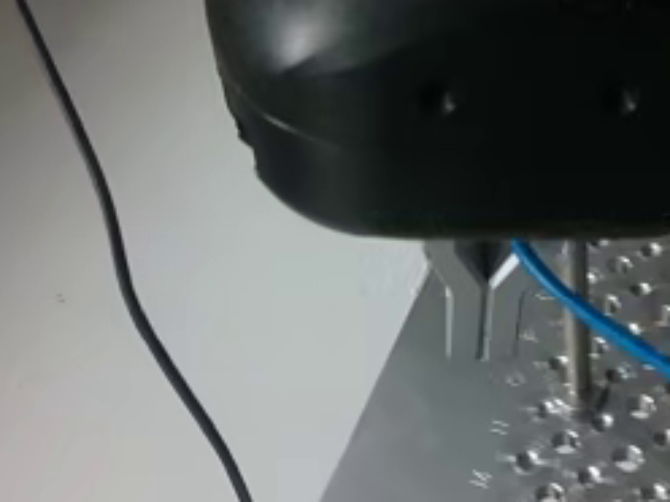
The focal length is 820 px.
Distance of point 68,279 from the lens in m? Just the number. 1.39
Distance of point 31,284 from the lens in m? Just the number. 1.41
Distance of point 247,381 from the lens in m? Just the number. 1.01
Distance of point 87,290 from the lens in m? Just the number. 1.36
